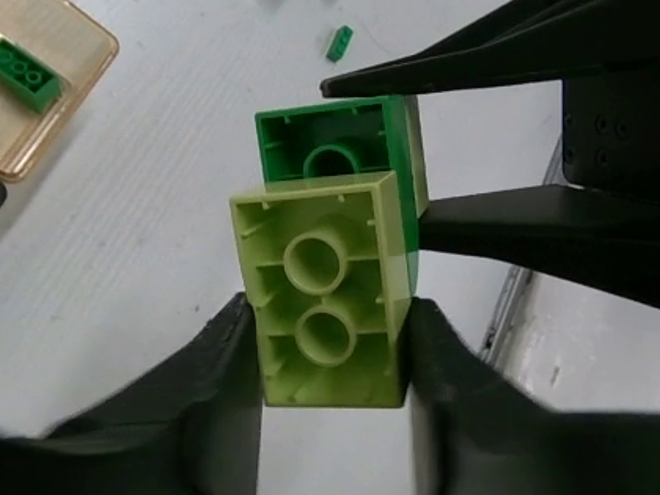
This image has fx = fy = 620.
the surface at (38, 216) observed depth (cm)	31
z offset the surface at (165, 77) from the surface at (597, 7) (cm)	23
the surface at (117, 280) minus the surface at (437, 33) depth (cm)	-15
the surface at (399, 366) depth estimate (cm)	13
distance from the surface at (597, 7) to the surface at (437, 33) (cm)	37
